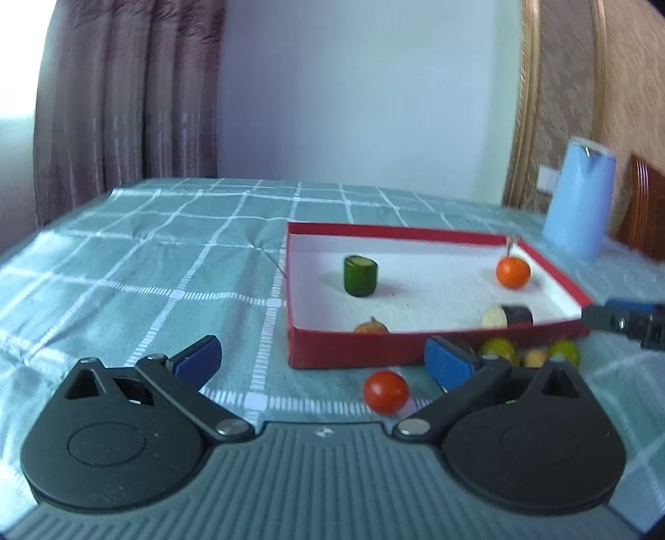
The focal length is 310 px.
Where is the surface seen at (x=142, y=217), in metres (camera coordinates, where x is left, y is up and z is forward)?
(0.280, 0.071, 0.414)

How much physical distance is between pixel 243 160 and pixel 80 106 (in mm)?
774

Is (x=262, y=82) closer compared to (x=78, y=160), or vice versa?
(x=78, y=160)

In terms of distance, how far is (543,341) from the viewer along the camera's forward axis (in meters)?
0.22

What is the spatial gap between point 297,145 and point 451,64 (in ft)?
2.32

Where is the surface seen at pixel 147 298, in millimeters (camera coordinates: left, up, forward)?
(156, -31, 241)

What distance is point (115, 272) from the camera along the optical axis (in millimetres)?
272

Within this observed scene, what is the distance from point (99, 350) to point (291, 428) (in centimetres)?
19.6

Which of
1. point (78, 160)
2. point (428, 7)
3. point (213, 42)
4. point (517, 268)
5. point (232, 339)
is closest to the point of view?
point (232, 339)

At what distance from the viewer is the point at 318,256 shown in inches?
13.56

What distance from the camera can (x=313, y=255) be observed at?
1.135 ft

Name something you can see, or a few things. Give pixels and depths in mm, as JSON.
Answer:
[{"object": "red cherry tomato", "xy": [385, 393], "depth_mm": 157}, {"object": "teal checked tablecloth", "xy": [146, 258], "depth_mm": 304}]

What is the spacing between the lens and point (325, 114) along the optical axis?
1.13 metres

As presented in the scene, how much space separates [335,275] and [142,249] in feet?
0.75

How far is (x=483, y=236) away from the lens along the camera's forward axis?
383 mm

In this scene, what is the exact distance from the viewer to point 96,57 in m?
0.54

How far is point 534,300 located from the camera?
0.30 m

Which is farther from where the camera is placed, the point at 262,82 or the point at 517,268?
the point at 262,82
